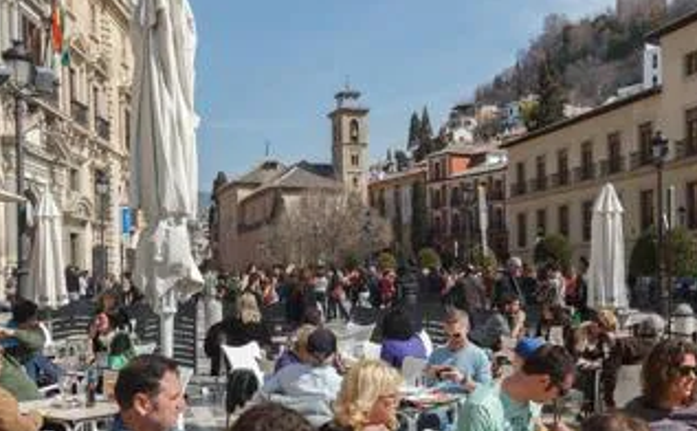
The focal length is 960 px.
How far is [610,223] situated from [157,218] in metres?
8.19

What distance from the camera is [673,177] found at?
130 ft

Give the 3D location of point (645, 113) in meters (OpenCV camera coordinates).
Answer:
(13.18, -4.54, 42.06)

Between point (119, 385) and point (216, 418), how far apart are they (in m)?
6.46

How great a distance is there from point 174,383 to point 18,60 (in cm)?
1145

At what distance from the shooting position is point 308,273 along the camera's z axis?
78.0ft

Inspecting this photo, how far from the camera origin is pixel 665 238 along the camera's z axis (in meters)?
27.1

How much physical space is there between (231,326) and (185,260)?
4.80 ft

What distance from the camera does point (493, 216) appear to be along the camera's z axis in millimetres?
69906

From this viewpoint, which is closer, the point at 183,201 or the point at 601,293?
the point at 183,201

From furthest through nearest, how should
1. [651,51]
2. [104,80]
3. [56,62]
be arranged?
[651,51] > [104,80] > [56,62]

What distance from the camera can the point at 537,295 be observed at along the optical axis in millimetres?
26624

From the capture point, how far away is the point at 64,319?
17.2 metres

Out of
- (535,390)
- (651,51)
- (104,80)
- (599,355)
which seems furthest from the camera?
(651,51)

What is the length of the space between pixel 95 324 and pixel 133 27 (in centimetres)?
363

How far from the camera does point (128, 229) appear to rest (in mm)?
42915

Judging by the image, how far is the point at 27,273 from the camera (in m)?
15.6

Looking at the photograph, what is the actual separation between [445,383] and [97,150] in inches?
1411

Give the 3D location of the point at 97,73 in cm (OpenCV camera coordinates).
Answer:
(-1035, -584, 4127)

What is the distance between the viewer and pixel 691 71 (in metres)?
38.4

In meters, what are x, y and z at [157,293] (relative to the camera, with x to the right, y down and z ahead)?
(-1.67, 0.69, 8.53)

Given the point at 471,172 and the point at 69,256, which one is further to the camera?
the point at 471,172
